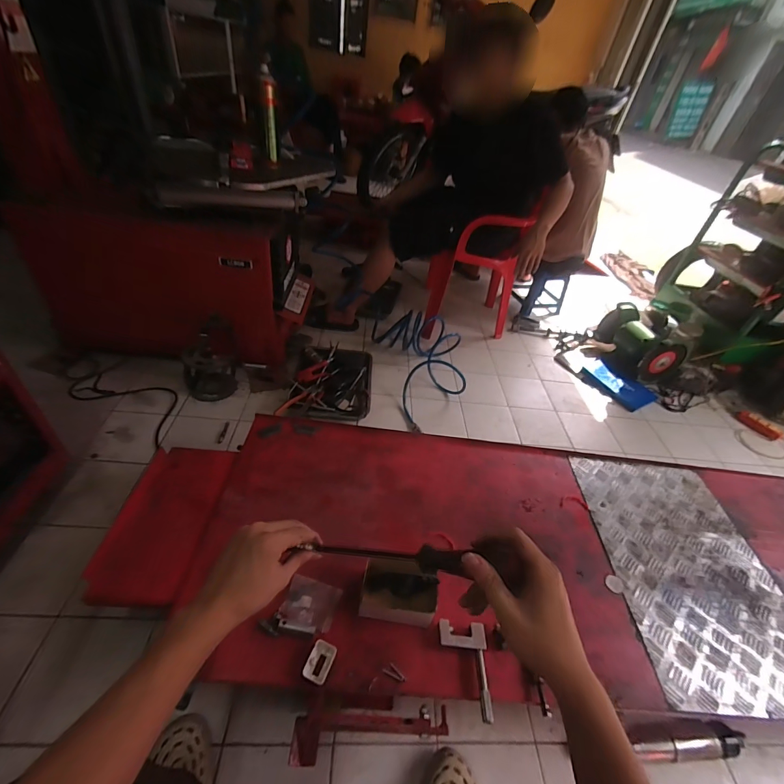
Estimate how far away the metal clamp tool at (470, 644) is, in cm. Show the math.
Opposite edges: (475, 622), (484, 723)
True size parallel to the image plane ≈ 17.6 cm
Size in the image = √((484 - 475)² + (723 - 622)²) = 101 px
Focal length ≈ 380 px
Distance = focal length · true size / size in the image = 380 · 17.6 / 101 = 66.2 cm
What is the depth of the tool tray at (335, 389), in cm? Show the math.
Opposite edges: (288, 393), (371, 393)
True size parallel to the image plane ≈ 31.0 cm
Size in the image = 371 - 288 = 83 px
Distance = focal length · true size / size in the image = 380 · 31.0 / 83 = 141.9 cm
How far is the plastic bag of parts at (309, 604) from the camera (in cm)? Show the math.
Opposite edges: (316, 579), (298, 632)
True size parallel to the image plane ≈ 10.4 cm
Size in the image = √((316 - 298)² + (632 - 579)²) = 56 px
Distance = focal length · true size / size in the image = 380 · 10.4 / 56 = 70.6 cm
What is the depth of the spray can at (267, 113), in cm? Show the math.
Opposite edges: (265, 61), (271, 163)
True size parallel to the image plane ≈ 27.0 cm
Size in the image = √((271 - 265)² + (163 - 61)²) = 102 px
Distance = focal length · true size / size in the image = 380 · 27.0 / 102 = 100.6 cm
